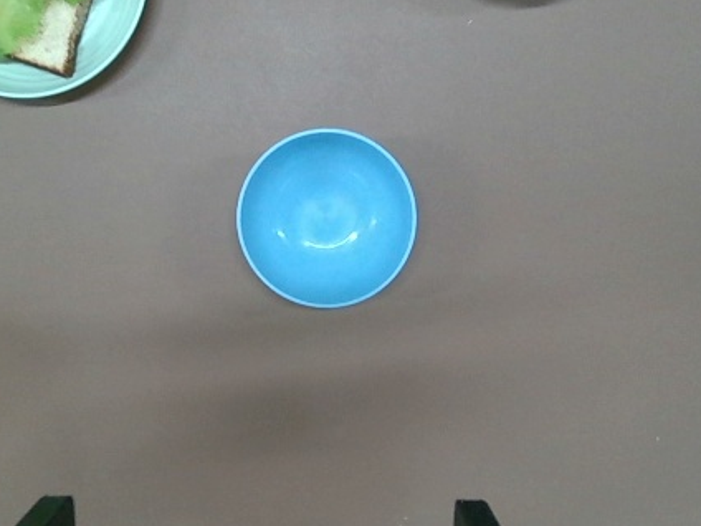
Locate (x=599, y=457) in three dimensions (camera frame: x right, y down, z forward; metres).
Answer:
(0.222, 0.174, 0.583)

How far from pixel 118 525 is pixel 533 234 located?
0.446 metres

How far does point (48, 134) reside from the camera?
50.0cm

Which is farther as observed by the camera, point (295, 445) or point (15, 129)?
point (295, 445)

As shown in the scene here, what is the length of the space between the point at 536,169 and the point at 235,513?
0.396 meters

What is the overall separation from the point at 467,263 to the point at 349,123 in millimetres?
152

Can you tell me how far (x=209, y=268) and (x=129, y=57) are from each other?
0.180 m

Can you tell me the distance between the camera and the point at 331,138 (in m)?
0.501

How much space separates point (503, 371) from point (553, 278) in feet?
0.295

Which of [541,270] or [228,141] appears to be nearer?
[228,141]

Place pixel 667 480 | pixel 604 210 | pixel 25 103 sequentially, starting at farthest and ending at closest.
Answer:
pixel 667 480 → pixel 604 210 → pixel 25 103

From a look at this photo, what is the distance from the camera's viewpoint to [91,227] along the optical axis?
1.689 ft

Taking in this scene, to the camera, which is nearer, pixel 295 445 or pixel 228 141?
pixel 228 141

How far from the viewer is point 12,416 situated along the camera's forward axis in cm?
53.6

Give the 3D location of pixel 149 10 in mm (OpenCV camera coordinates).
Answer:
(-157, -197, 493)

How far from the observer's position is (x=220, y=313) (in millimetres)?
535

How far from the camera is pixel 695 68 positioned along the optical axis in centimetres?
53.3

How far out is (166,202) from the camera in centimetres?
51.7

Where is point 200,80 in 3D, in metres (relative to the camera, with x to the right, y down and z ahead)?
(-0.119, -0.145, 0.504)

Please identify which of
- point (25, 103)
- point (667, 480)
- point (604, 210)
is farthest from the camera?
point (667, 480)

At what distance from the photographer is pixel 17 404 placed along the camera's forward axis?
534mm

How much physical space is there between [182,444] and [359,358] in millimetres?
173

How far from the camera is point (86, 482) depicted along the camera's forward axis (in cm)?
55.1
